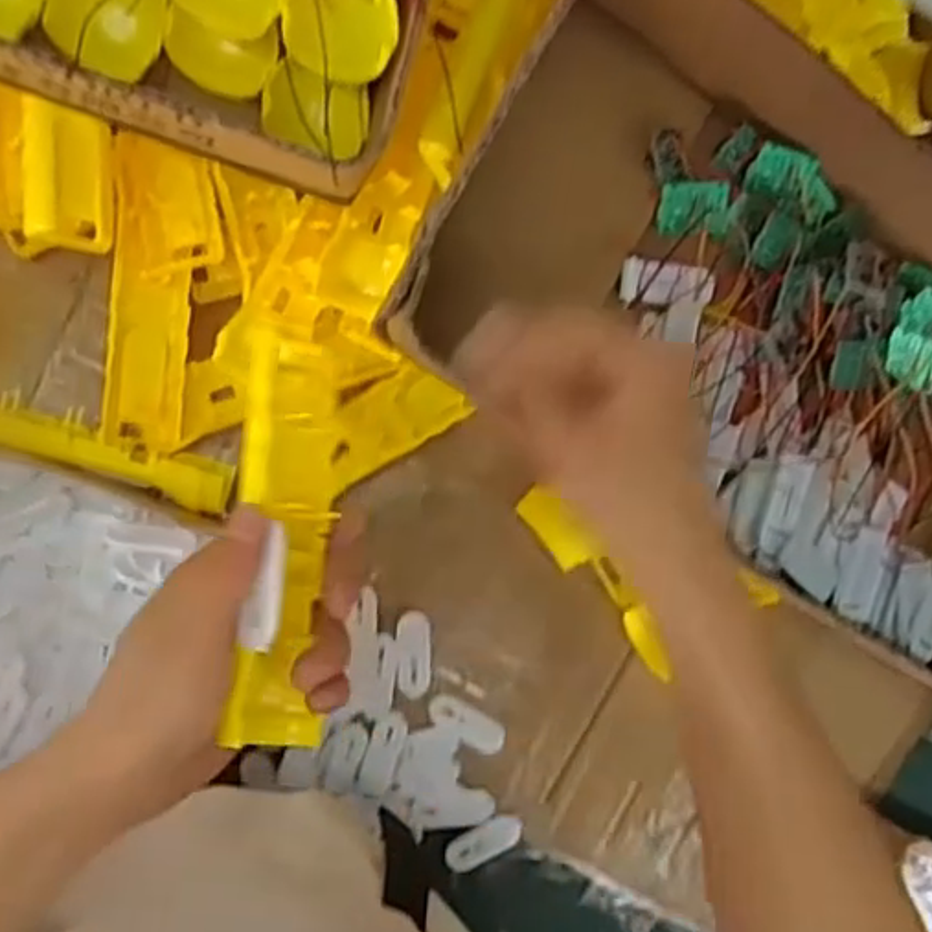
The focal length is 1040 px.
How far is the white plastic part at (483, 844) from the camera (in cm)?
64.7
